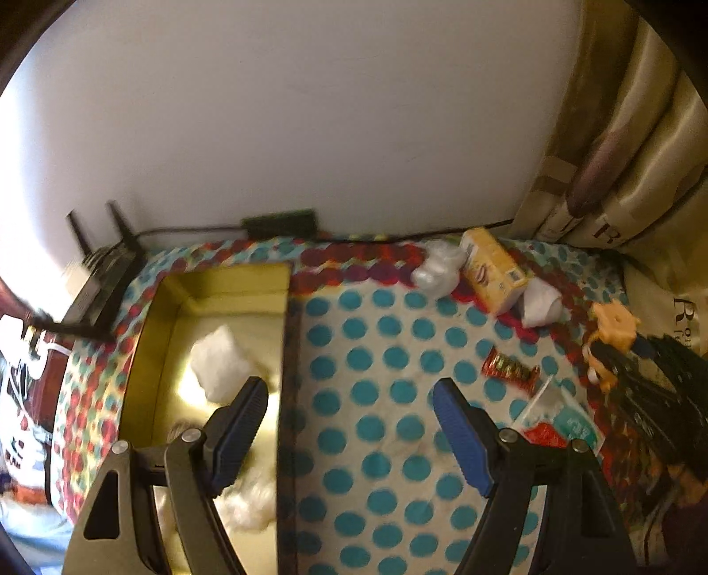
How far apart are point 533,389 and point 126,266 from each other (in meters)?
0.531

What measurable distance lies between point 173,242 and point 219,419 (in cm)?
37.2

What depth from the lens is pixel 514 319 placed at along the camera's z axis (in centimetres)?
26.1

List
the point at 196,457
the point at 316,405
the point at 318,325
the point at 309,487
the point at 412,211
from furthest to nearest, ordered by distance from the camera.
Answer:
the point at 412,211
the point at 318,325
the point at 316,405
the point at 309,487
the point at 196,457

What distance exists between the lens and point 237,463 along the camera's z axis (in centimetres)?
7.3

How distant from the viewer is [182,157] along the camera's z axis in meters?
0.242

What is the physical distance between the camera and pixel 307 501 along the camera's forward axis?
0.584 ft

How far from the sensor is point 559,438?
16.7 centimetres

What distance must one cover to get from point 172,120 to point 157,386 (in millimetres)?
290

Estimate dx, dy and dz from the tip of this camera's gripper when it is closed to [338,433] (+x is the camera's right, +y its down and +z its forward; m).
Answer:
(-0.009, 0.073, 0.081)

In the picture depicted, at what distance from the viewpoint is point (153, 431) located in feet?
0.654

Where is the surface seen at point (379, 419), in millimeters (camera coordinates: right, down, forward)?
(25, 97, 217)

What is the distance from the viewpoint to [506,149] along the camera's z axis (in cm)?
23.6

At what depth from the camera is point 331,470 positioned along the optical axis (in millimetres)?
193

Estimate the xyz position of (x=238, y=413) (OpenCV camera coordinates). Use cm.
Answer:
(-3.8, 3.8, 8.3)

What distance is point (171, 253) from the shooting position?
32.9 cm

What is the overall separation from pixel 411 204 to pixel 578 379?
0.290 m

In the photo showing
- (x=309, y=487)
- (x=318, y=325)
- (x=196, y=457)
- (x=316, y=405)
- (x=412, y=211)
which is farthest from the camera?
(x=412, y=211)

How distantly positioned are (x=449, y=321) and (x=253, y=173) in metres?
0.273

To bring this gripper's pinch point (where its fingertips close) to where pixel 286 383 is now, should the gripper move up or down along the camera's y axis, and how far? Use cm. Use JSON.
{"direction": "down", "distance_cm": 2.4}

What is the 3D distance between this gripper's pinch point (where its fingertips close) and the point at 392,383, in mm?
115

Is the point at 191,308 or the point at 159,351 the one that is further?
the point at 191,308

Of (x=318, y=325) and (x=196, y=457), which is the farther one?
(x=318, y=325)

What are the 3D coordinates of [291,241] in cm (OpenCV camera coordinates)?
(-7.3, -8.2, 33.3)

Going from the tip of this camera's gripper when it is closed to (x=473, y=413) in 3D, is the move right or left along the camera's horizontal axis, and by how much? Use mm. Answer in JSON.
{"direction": "right", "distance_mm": 44}

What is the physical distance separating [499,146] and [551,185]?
92mm
